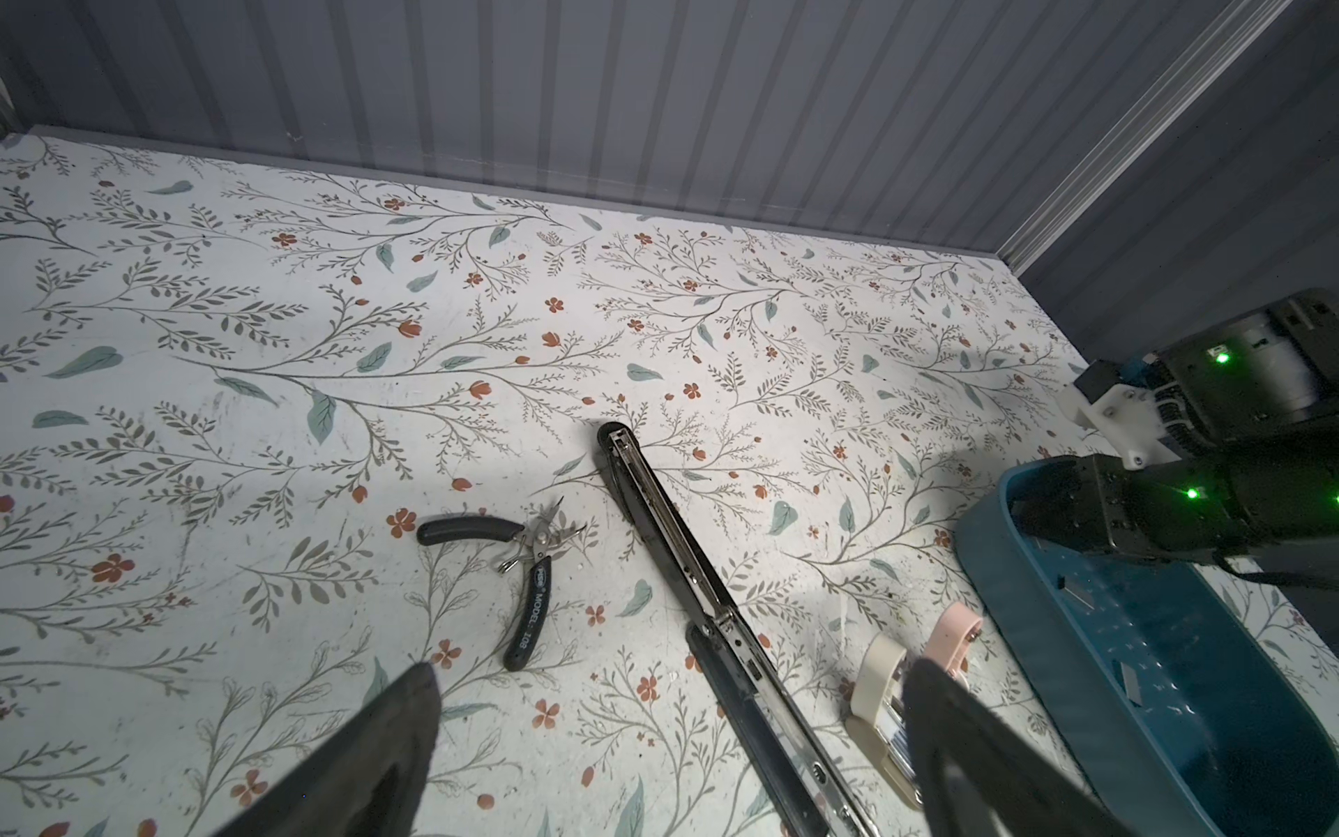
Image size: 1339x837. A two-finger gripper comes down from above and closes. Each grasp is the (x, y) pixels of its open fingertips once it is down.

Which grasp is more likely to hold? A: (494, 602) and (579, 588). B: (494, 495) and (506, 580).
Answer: A

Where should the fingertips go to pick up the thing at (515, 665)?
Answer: [[507, 589], [570, 581]]

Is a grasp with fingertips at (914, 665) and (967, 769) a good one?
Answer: No

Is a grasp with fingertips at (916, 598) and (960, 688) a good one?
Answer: Yes

